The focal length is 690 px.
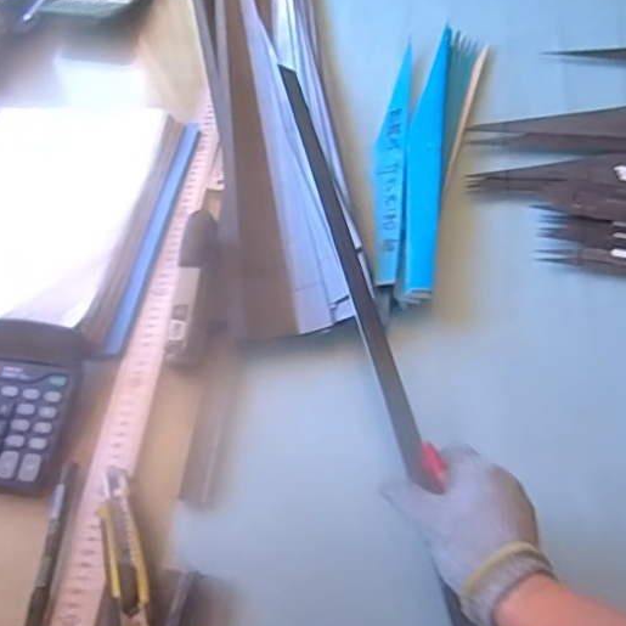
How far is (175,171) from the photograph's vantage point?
795 millimetres

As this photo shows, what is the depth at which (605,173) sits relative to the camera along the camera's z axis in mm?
725

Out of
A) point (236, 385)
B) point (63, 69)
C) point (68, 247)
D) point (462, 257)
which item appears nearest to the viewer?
point (236, 385)

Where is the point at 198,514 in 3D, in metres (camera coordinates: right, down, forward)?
(-0.097, 0.171, 0.618)

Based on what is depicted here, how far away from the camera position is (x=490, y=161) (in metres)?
0.751

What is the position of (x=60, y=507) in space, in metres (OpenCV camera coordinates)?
(-0.213, 0.163, 0.616)

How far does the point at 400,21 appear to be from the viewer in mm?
904

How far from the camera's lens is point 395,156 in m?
0.761

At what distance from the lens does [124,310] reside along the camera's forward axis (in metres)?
0.706

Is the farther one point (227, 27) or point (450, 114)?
point (227, 27)

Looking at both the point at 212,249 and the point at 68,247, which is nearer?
the point at 212,249

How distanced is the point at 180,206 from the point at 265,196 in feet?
0.326

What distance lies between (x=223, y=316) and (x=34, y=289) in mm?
292

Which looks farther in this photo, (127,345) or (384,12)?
(384,12)

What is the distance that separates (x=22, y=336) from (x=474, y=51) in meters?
0.617

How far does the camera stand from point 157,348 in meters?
0.685

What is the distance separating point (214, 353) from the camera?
25.63 inches

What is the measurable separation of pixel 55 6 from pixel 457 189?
0.617 m

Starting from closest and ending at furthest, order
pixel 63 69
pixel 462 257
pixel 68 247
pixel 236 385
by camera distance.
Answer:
pixel 236 385 → pixel 462 257 → pixel 68 247 → pixel 63 69

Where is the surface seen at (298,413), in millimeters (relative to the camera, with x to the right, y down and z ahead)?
(-12, 91, 644)

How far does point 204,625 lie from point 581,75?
722mm

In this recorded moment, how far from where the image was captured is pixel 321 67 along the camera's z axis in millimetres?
874

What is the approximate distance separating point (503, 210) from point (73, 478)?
48.7 cm
